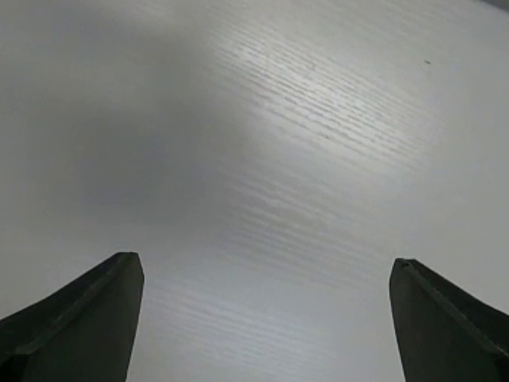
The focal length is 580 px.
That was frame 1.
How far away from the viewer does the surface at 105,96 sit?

10.9 inches

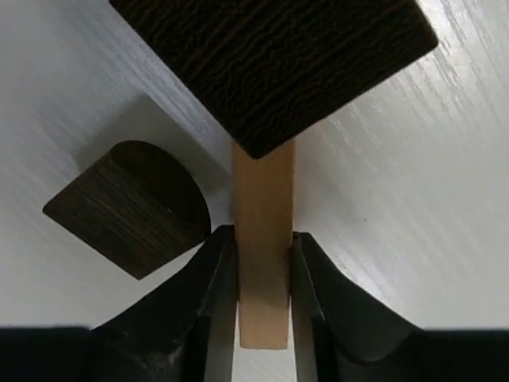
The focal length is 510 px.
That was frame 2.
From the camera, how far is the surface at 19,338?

1.4 inches

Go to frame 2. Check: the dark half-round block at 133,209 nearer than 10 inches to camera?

yes

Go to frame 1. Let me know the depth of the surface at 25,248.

11.4 inches

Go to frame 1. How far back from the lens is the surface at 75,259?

11.5 inches

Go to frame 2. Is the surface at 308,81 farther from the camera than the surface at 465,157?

no

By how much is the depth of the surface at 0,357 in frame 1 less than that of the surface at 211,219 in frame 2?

2.9 inches

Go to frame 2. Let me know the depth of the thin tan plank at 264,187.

4.9 inches

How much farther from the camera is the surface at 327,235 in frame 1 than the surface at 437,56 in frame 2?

7.2 inches

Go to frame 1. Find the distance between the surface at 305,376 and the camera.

12.8 inches

